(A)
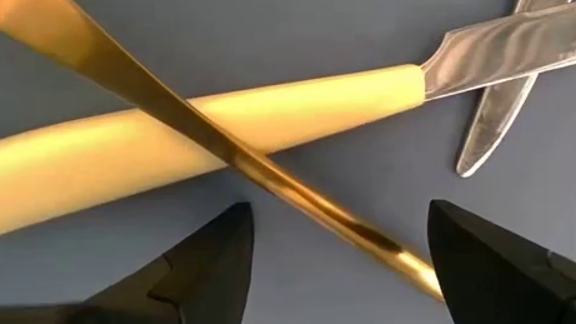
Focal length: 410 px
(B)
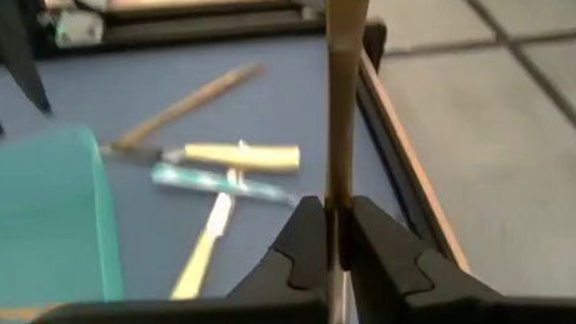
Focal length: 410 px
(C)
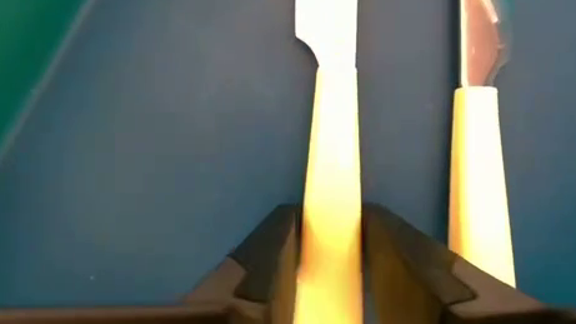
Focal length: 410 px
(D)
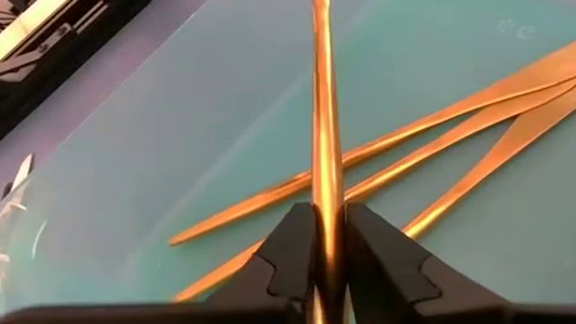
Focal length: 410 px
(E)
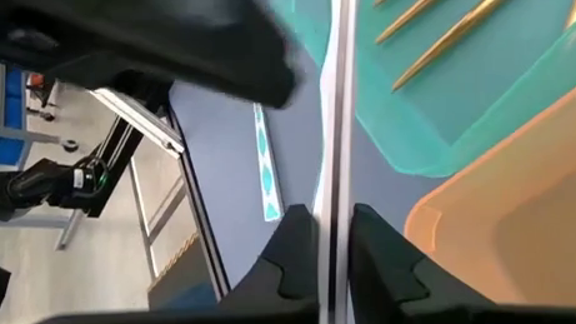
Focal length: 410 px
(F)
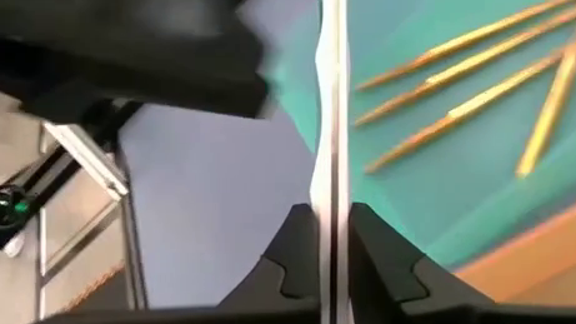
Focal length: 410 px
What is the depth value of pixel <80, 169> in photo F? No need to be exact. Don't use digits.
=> Fifty-three centimetres.
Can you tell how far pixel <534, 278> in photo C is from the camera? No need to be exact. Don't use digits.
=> Eleven centimetres.
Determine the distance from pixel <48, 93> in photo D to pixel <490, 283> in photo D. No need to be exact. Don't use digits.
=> Thirty-six centimetres.
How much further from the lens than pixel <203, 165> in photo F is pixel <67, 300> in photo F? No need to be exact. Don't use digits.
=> One hundred twenty-seven centimetres.
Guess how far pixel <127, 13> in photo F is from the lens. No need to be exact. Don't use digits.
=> Nine centimetres.
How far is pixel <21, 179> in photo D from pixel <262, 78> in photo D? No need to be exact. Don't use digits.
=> Twenty centimetres.
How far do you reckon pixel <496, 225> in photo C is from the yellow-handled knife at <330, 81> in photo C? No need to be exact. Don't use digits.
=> Six centimetres.
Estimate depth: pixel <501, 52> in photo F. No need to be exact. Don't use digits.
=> Twenty-six centimetres.
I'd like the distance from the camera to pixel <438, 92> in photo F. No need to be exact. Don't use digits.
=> Twenty-eight centimetres.
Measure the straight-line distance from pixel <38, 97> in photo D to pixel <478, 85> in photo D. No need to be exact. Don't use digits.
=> Thirty-four centimetres.
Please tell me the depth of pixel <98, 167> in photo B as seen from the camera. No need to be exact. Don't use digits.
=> Thirty-five centimetres.
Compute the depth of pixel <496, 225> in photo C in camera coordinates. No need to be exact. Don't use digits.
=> Ten centimetres.
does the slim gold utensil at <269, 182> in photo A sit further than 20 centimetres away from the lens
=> Nope.
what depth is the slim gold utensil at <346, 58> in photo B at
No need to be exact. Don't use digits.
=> Nine centimetres.
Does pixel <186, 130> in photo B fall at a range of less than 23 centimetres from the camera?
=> Nope.
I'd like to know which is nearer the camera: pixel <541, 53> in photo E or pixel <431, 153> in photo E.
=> Pixel <541, 53> in photo E.
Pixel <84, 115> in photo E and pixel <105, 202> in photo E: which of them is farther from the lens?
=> Pixel <84, 115> in photo E.
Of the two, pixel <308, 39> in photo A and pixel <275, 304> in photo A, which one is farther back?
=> Pixel <275, 304> in photo A.
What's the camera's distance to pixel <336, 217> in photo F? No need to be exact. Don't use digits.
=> Ten centimetres.
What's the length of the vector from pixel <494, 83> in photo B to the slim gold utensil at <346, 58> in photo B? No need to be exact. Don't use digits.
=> One hundred ninety-three centimetres.
